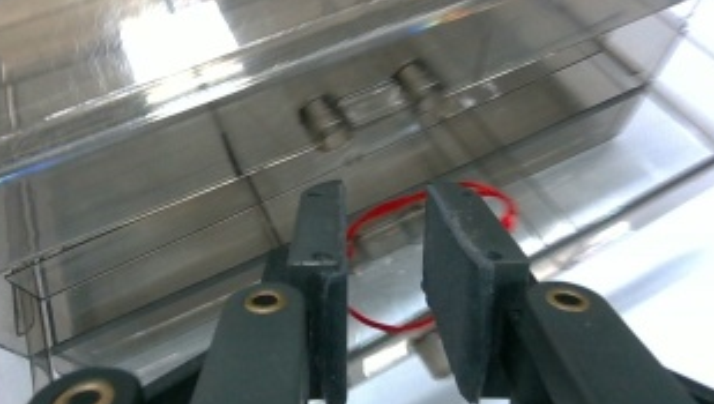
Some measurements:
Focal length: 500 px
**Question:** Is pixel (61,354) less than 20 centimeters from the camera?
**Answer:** yes

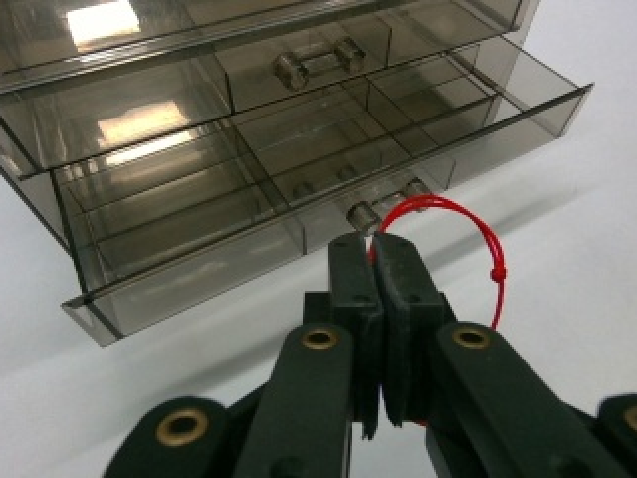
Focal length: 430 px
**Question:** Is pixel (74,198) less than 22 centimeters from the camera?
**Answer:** yes

